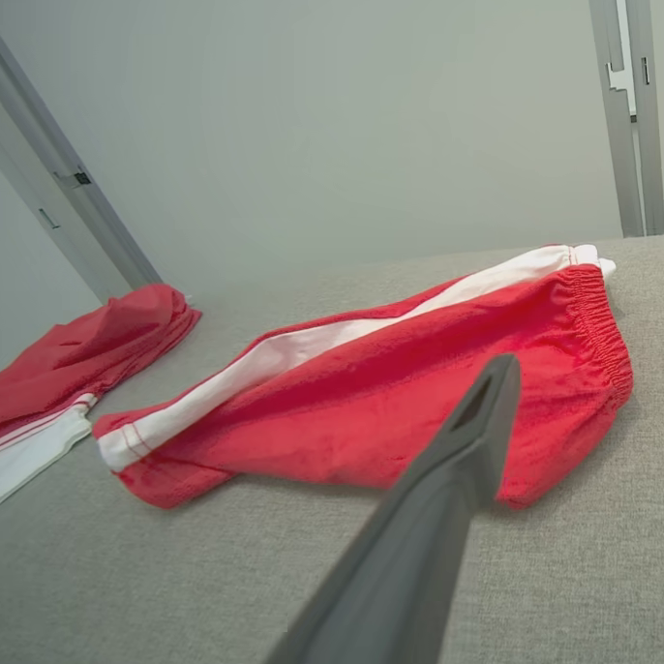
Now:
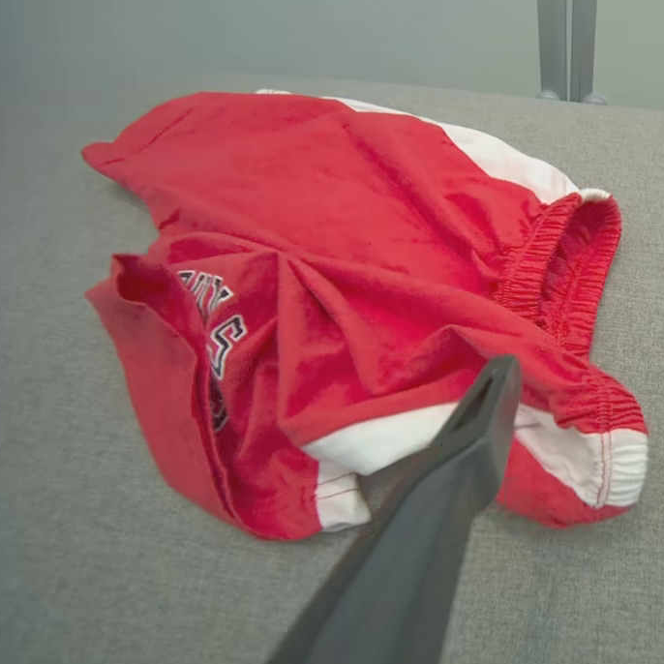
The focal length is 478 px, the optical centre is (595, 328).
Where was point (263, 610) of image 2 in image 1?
[529, 637]
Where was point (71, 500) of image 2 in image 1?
hidden
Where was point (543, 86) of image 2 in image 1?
[624, 235]
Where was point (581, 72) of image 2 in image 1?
[654, 218]
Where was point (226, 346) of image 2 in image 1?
hidden
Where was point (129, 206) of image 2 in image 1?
hidden
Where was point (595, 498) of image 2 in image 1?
out of view
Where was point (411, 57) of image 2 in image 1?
[515, 233]
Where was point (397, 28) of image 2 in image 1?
[503, 214]
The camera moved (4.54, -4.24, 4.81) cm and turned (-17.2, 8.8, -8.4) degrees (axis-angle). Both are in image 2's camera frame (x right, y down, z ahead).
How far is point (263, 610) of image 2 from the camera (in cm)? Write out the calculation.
In image 1: (529, 637)
Lens distortion: too large to triangulate
Depth by eye ≈ 16.3 cm
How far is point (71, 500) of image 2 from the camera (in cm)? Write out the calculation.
In image 1: hidden, so can't triangulate
Depth by eye ≈ 17.6 cm
